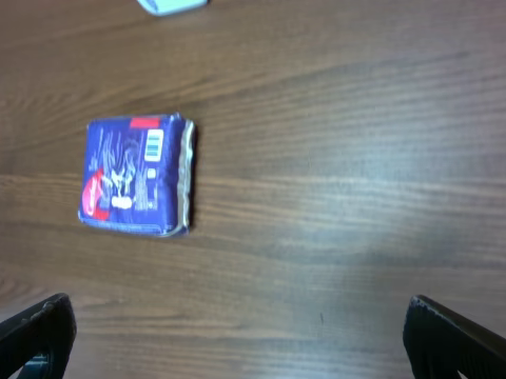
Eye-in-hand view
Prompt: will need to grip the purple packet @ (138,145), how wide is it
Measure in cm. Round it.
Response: 13cm

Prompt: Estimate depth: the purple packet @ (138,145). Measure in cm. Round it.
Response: 37cm

